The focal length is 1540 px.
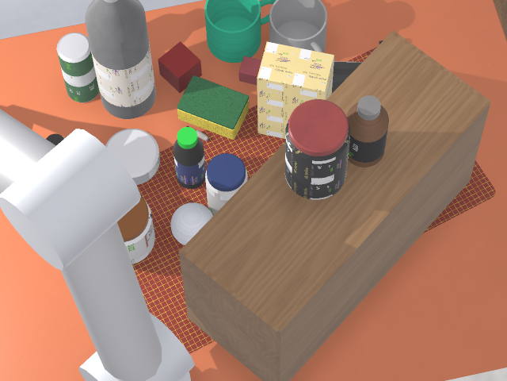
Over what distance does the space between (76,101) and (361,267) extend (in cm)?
57.5

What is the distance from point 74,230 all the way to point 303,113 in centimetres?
42.4

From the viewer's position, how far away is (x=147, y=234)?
227.1 cm

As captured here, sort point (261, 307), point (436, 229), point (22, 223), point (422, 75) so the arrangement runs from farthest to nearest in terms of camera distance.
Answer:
1. point (436, 229)
2. point (422, 75)
3. point (261, 307)
4. point (22, 223)

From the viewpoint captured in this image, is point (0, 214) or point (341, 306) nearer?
point (341, 306)

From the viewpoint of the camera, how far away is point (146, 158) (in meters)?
2.364

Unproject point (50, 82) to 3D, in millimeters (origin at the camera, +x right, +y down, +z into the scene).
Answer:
(-325, -173, 2463)

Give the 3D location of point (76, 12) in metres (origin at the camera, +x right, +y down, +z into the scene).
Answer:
(-0.331, -0.333, 2.884)

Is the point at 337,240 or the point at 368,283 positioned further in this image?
the point at 368,283

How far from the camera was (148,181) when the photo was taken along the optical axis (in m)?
2.386

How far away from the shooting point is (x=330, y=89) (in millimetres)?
2343

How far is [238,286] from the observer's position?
203.8 centimetres

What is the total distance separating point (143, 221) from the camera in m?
2.249

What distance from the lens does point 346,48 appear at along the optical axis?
248.4cm

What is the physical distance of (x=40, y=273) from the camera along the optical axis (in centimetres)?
232.2

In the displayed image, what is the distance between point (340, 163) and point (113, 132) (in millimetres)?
532

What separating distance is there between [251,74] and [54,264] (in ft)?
2.553
